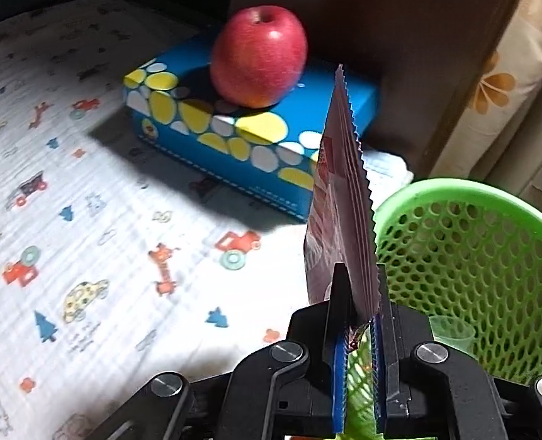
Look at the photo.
Tell me the distance from the camera to pixel (218, 154). Reply in plain English.
Roughly 35.4 centimetres from the viewpoint.

How far is pixel (403, 213) away from pixel (388, 415)? Reply in plain English.
Roughly 29.2 centimetres in a straight line.

Can you tell me whether pixel (388, 415) or pixel (541, 363) is closer to the camera? Reply in plain English.
Closer: pixel (388, 415)

What depth would a depth sensor at the camera report for pixel (207, 364)? Reply in plain English.
27.2 centimetres or so.

Report the depth value at pixel (241, 97). Reply in plain English.
That's 31.0 centimetres.

What is the direct line distance between pixel (218, 154) and pixel (517, 104)? Reply in plain English.
Estimated: 56.4 centimetres.

How far away from the viewer does pixel (517, 104) sit? Reply in plain English.
58.2 centimetres from the camera.

